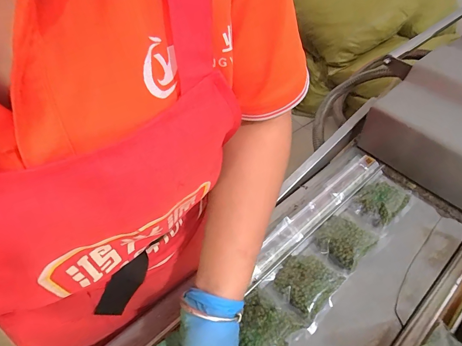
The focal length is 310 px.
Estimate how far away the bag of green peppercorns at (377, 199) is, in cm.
52.0
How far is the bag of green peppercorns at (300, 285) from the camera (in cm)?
42.8
